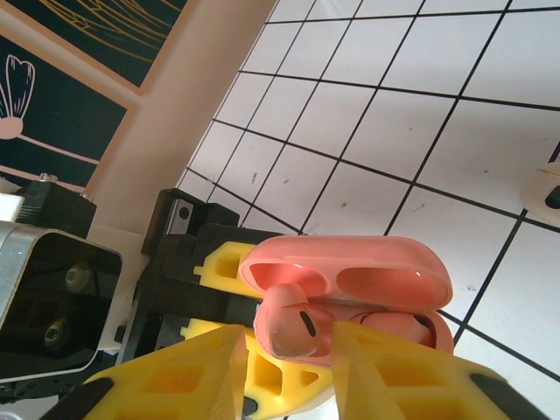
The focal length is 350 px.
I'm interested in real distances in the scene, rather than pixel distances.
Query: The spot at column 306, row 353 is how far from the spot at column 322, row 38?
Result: About 51.6 cm
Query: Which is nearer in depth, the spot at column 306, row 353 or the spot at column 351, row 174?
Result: The spot at column 306, row 353
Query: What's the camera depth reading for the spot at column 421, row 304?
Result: About 9.7 cm
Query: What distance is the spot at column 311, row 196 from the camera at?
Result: About 42.8 cm
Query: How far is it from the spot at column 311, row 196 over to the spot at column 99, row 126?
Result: About 40.3 cm
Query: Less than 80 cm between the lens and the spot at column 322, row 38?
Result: Yes
